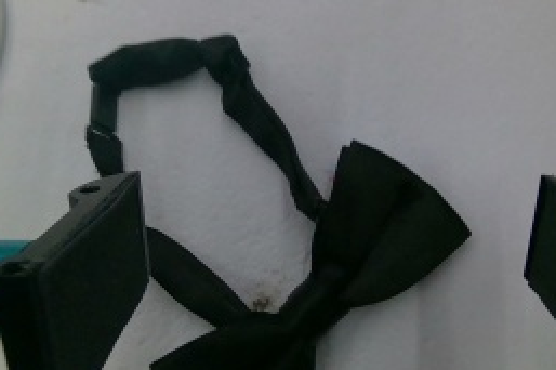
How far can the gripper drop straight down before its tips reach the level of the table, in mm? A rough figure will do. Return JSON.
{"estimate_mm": 48}
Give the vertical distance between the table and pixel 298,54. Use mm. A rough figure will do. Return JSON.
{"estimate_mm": 0}
